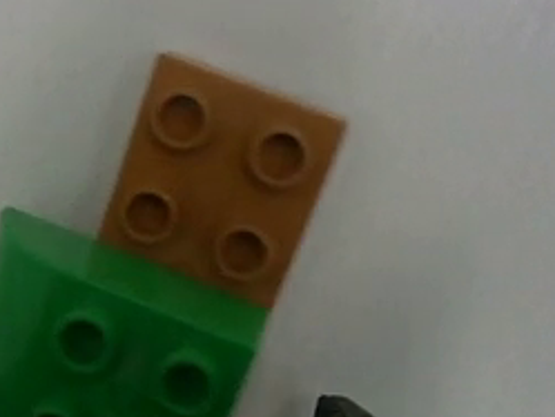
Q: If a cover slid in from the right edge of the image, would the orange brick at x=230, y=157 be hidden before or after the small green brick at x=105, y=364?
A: before
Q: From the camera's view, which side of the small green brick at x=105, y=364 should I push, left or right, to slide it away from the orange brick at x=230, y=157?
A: right
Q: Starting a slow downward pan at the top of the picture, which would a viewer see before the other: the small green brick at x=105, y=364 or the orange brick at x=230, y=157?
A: the orange brick
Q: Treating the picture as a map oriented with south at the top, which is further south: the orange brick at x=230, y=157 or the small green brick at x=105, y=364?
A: the orange brick
